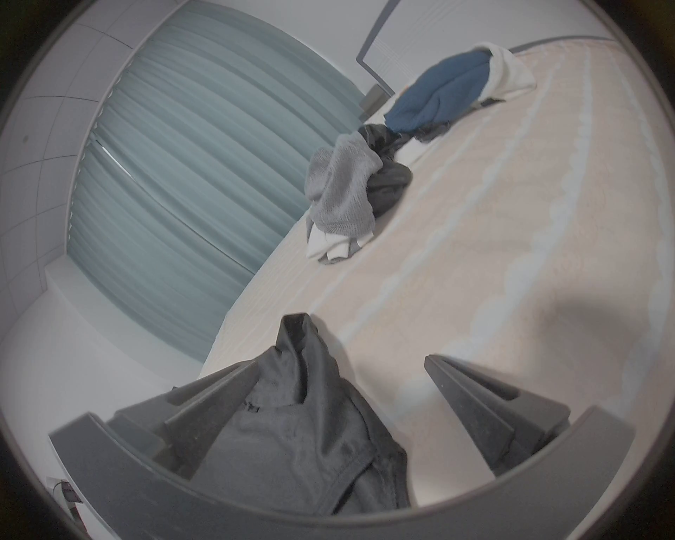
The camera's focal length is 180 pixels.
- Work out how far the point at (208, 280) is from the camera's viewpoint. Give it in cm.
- 145.9 centimetres
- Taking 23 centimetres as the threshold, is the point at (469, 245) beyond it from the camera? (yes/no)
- no
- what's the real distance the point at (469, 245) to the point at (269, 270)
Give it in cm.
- 76.6 centimetres
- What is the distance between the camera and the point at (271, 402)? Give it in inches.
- 5.5 inches
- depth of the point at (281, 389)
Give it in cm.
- 14.5 centimetres
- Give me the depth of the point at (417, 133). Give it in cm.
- 26.7 centimetres
